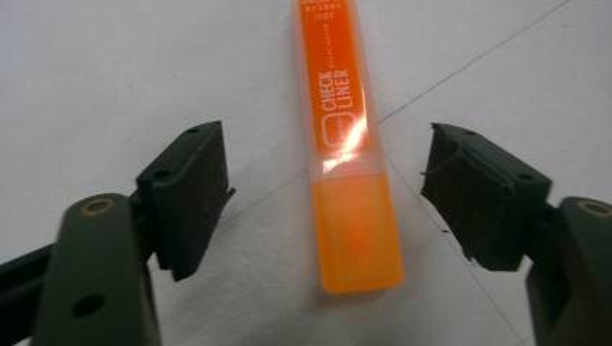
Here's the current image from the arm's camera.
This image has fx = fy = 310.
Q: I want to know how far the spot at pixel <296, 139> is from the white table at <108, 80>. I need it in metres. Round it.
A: 0.08 m.
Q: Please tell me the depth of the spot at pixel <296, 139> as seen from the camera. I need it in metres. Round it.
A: 0.12 m.
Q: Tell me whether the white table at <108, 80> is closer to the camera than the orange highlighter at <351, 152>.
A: No.
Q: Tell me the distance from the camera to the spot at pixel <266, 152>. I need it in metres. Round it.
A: 0.12 m.
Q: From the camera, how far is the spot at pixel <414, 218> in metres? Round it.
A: 0.12 m.
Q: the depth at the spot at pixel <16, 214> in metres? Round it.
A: 0.12 m.
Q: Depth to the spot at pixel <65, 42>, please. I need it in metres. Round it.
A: 0.13 m.
